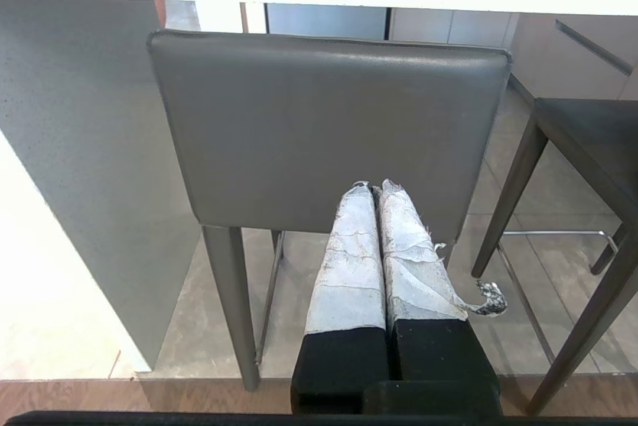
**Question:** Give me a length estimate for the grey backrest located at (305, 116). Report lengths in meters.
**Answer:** 0.352 m

